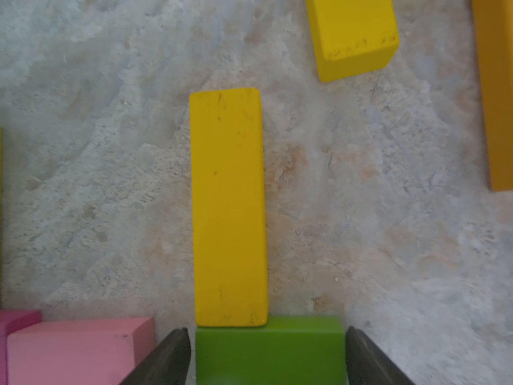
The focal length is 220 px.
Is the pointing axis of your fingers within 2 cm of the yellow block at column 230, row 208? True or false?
False.
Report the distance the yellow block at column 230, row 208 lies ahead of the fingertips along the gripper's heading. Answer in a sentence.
Projected onto the approach axis, the distance from the fingertips to the yellow block at column 230, row 208 comes to 1.5 cm.
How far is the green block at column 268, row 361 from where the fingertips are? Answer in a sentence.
The straight-line distance between the gripper tips and the green block at column 268, row 361 is 1.3 cm.
